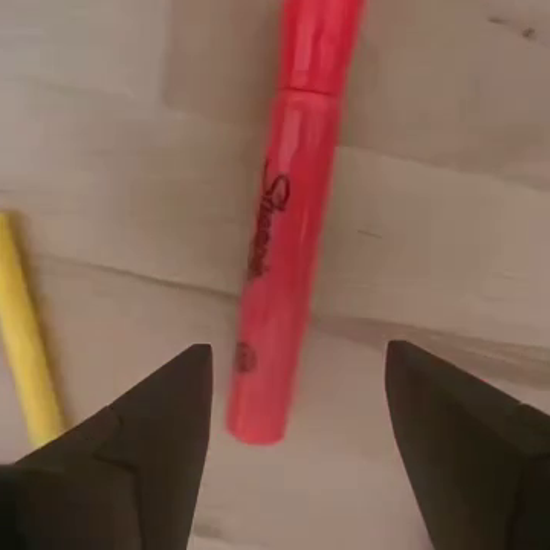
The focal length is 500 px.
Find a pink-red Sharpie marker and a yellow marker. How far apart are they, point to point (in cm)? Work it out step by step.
Pink-red Sharpie marker: pixel (287, 214), depth ~ 11.6 cm
Yellow marker: pixel (22, 327), depth ~ 14.2 cm
Gap in the image plane ~ 8.0 cm
Depth gap = 14.2 - 11.6 = 2.6 cm
Straight-line distance = sqrt(gap in the image plane**2 + depth gap**2) = sqrt(8.0**2 + 2.6**2) = 8.4 cm
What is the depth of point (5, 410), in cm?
16.0
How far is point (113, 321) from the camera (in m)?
0.147
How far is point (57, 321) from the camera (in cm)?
14.8
